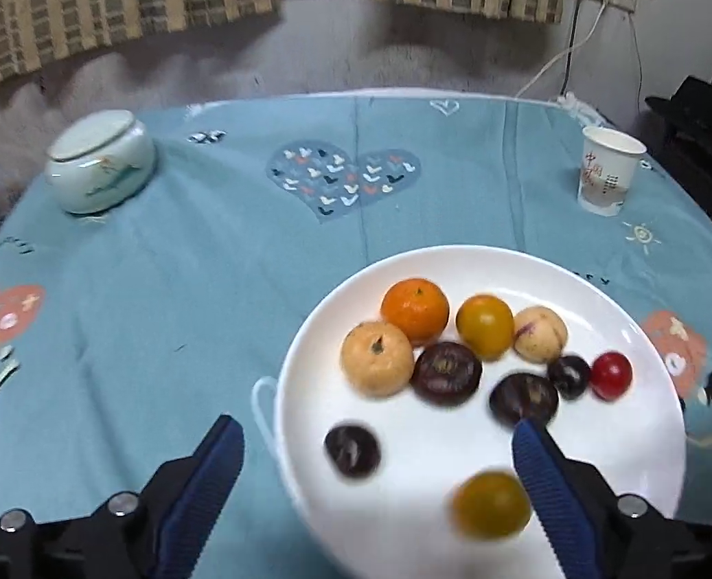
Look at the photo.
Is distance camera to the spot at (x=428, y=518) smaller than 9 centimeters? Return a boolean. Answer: false
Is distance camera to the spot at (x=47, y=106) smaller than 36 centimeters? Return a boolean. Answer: false
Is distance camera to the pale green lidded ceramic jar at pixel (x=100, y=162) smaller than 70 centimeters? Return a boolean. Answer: true
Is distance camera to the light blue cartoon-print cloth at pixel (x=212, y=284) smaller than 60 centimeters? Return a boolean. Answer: true
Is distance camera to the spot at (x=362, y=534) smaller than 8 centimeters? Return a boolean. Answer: false
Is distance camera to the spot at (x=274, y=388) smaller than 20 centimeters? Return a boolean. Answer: false
